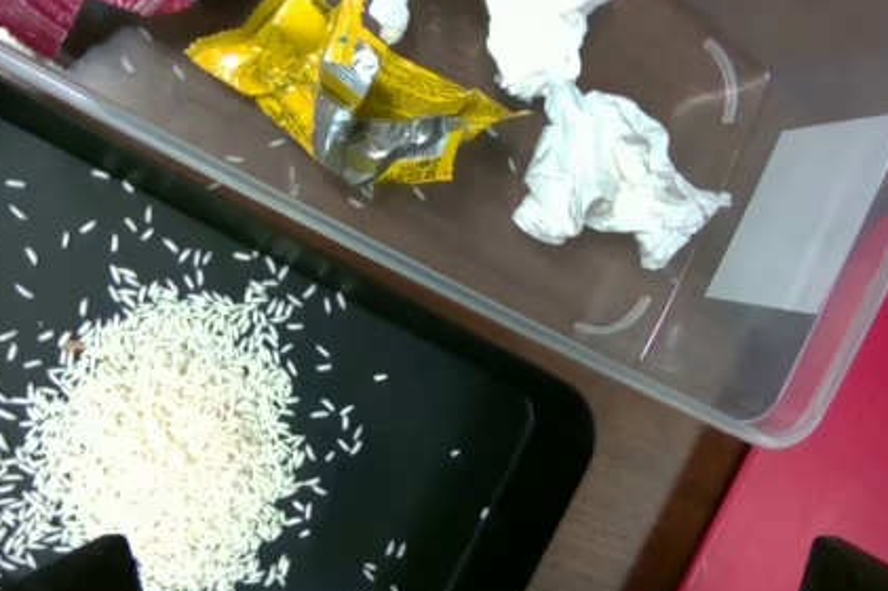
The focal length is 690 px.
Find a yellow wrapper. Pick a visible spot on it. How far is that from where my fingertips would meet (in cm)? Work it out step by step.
Where the fingertips would meet: at (469, 572), depth ≈ 9.5 cm
Yellow wrapper: at (378, 115), depth ≈ 24.1 cm
Ahead = object depth - fingertip depth = 24.1 - 9.5 = 14.6 cm
Right of the fingertips ≈ -3.4 cm
Down from the fingertips ≈ -10.9 cm
Straight-line distance = √(ahead² + right² + down²) = √(14.6² + (-3.4)² + (-10.9)²) = 18.5 cm
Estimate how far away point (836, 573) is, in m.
0.086
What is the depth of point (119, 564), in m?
0.091
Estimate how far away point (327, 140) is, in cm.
22.4
